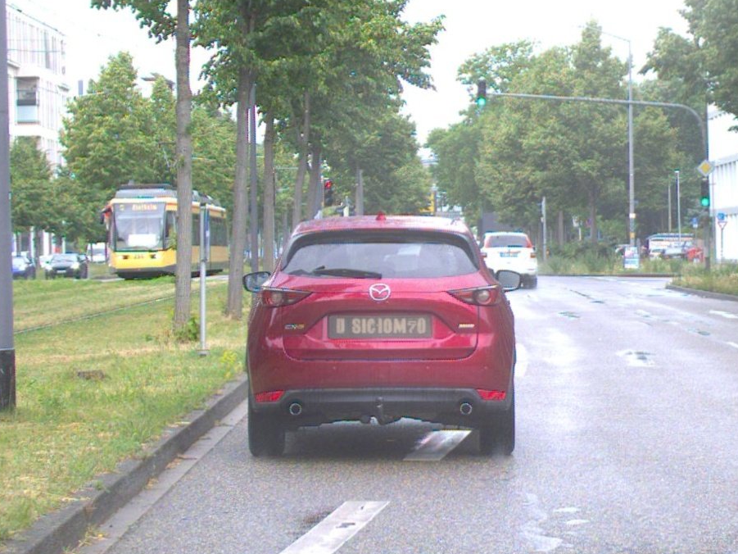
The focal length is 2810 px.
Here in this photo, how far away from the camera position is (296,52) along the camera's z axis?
4592cm

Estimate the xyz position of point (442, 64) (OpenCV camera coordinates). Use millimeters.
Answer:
(1969, -5636, 75003)

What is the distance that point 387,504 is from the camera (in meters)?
15.8

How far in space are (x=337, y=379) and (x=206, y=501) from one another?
231cm

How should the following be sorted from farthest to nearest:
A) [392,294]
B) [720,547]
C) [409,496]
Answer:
1. [392,294]
2. [409,496]
3. [720,547]

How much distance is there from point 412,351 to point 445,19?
154 feet

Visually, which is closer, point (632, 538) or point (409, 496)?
point (632, 538)

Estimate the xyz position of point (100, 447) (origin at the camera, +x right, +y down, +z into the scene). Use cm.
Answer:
(-171, 108, 1791)

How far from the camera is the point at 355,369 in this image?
59.3 feet

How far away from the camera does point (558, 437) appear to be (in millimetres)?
21005

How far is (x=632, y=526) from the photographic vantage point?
14.6m

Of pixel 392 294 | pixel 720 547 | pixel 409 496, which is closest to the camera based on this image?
pixel 720 547

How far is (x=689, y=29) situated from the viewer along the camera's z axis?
252 ft

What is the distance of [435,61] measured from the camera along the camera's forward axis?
75073mm

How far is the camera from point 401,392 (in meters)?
18.1

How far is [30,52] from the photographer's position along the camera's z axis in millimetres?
20565

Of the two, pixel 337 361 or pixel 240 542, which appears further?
pixel 337 361

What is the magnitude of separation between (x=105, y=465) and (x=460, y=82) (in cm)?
5938

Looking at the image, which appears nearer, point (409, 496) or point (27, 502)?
point (27, 502)

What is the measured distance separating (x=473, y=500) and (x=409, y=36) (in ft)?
158

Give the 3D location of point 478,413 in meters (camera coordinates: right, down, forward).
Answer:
(0.72, 0.88, 18.27)

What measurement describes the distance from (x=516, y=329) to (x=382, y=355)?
0.93 meters

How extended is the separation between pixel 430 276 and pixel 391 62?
45.6 m
